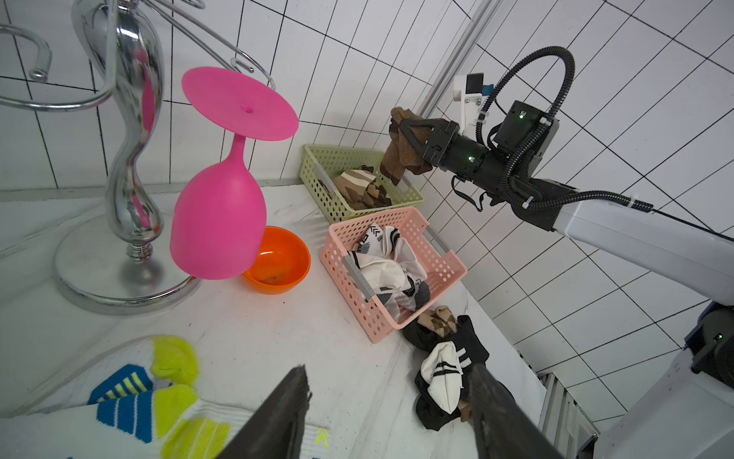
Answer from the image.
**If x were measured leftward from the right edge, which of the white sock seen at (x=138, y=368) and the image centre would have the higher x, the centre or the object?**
The object.

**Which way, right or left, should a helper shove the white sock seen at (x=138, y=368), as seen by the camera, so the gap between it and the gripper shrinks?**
Right.

